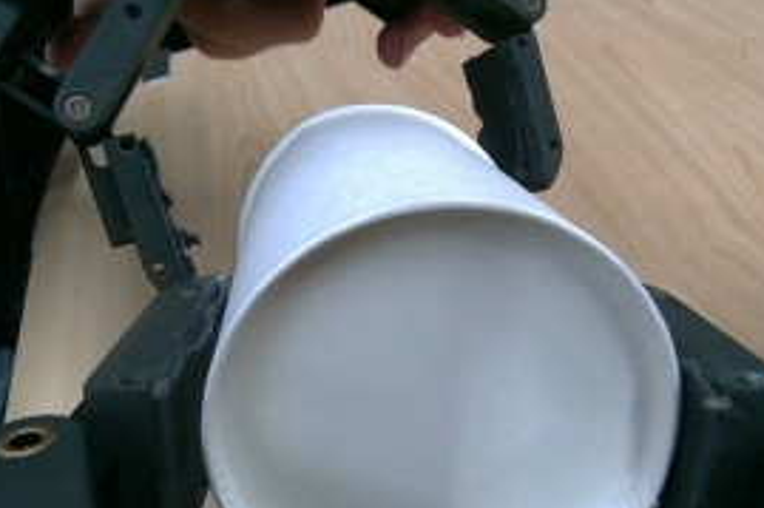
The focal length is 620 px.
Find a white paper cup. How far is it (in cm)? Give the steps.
Position in the image: (438, 398)
Edge pixels: (223, 332), (674, 425)
Span in pixels = sqrt((674 - 223)^2 + (425 - 332)^2) = 460 px
Real span ≈ 5.4 cm
Depth = focal length * real span / span in pixels = 620 * 5.4 / 460 = 7.3 cm
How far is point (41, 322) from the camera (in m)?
0.30
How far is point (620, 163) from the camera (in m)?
0.30
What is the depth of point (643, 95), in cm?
33.1
